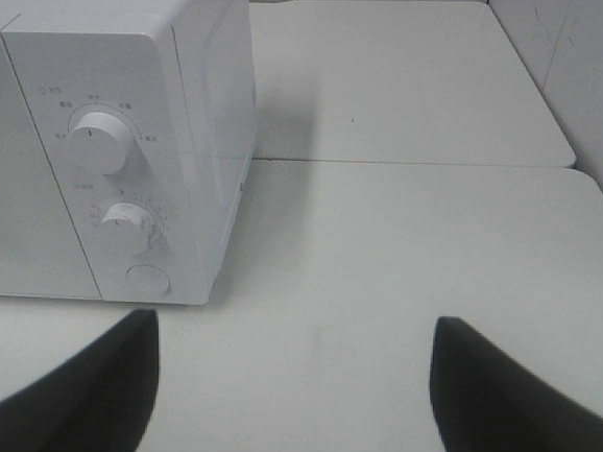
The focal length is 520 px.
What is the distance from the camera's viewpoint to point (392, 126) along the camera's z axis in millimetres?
677

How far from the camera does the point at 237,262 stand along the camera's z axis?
0.508 metres

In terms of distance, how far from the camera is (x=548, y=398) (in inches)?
3.39

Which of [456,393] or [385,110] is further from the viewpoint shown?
[385,110]

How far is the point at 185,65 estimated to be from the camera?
0.353 meters

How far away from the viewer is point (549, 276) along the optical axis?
1.562ft

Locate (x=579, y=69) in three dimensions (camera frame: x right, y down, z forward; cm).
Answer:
(33.9, -19.1, 63.8)

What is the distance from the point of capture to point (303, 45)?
0.877 metres

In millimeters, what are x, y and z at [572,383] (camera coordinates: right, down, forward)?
(202, 117, 395)

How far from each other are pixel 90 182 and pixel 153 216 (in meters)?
0.050

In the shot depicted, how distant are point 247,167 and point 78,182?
0.243 m

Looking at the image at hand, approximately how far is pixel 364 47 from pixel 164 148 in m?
0.603

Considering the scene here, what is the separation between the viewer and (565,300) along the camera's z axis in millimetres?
454

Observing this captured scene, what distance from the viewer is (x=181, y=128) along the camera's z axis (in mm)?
350

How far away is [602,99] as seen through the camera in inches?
23.08

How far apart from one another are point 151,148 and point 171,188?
0.110 ft

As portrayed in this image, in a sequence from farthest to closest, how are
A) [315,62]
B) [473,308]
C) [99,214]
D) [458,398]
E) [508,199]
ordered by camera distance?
[315,62] > [508,199] > [473,308] > [99,214] > [458,398]

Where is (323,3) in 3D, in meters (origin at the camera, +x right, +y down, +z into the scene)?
(0.044, -0.436, 1.019)

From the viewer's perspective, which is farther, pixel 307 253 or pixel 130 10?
pixel 307 253

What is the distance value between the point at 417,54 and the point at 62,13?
0.623m

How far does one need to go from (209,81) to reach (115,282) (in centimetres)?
18.3

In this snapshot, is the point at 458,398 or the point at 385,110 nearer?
the point at 458,398

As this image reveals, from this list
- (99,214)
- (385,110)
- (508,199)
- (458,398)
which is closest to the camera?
(458,398)
